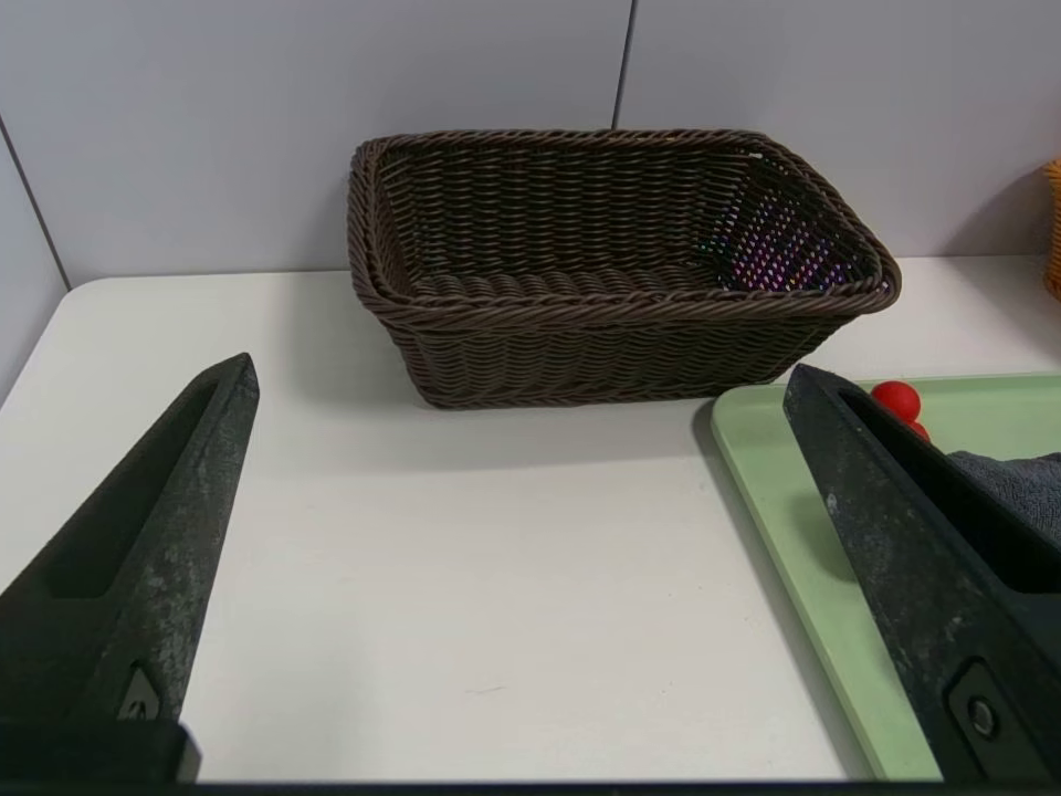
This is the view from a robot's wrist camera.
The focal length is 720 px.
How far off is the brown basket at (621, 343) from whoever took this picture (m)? Approx. 0.387 metres
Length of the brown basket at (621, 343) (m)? Approx. 0.294 metres
